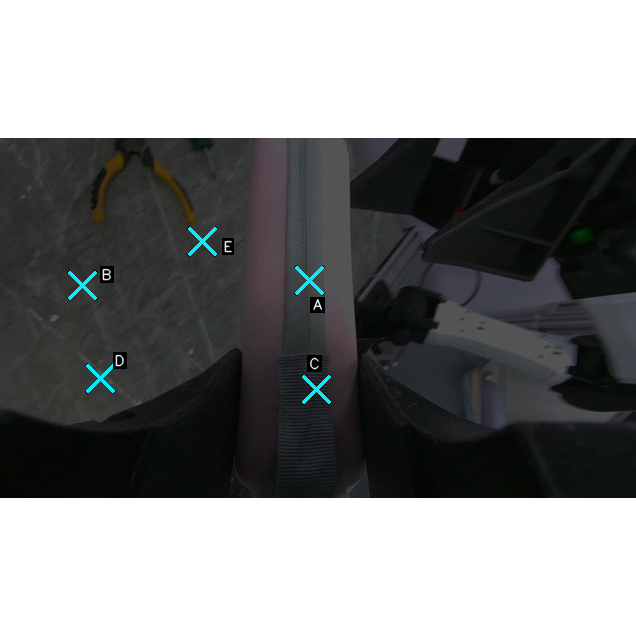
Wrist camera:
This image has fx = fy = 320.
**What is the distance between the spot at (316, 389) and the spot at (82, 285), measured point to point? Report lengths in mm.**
343mm.

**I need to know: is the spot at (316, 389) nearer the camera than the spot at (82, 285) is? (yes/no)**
Yes.

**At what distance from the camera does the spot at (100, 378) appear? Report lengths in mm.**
346mm.

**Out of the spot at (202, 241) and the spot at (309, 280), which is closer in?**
The spot at (309, 280).

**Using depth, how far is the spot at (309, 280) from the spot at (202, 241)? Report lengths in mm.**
345mm.

